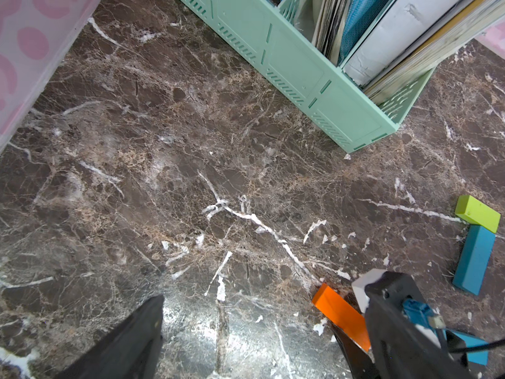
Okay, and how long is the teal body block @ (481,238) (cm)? 9.1 cm
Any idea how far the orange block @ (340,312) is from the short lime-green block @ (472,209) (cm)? 24.7 cm
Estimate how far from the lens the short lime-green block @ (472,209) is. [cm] 31.1 cm
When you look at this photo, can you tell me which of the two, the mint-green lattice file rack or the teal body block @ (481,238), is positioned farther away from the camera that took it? the teal body block
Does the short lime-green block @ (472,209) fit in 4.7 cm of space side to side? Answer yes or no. yes
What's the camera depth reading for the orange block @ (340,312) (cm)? 25.9 cm
